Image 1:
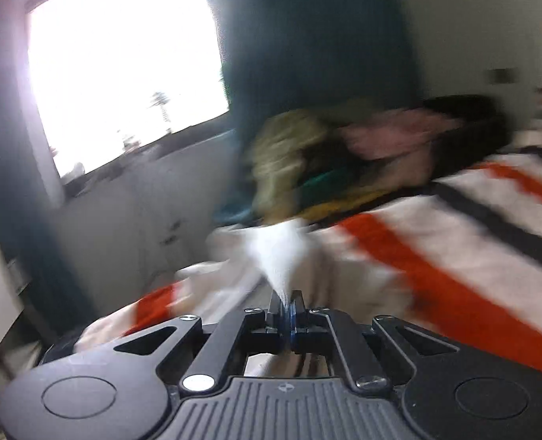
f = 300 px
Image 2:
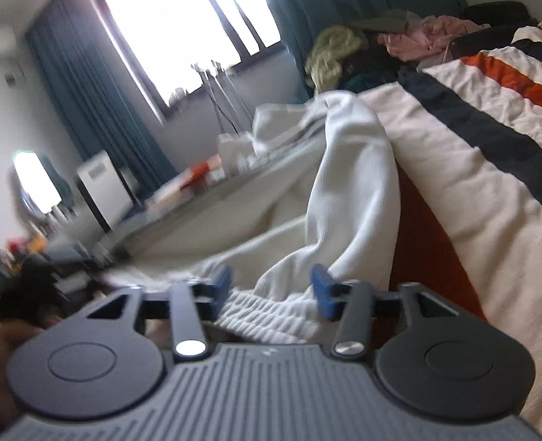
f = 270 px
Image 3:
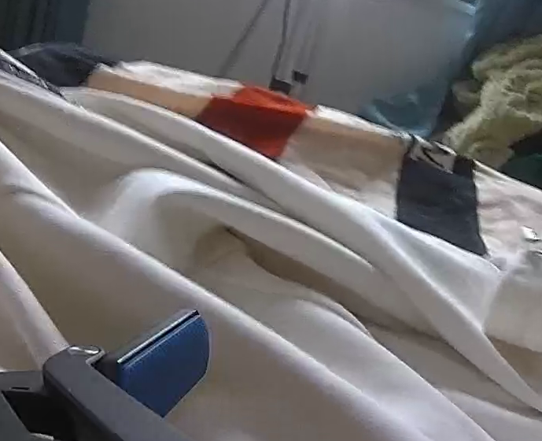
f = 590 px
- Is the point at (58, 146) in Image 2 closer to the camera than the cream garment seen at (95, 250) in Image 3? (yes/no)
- No.
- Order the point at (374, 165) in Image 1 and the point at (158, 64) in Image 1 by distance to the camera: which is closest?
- The point at (374, 165) in Image 1.
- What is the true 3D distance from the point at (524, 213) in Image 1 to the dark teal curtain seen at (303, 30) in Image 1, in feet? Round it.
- 5 ft.
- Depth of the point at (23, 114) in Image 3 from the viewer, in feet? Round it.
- 1 ft.
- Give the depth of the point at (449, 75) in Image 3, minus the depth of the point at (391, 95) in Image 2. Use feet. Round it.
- 3 ft.
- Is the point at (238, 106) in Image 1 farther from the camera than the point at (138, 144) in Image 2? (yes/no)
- No.
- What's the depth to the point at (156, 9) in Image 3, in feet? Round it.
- 6 ft.
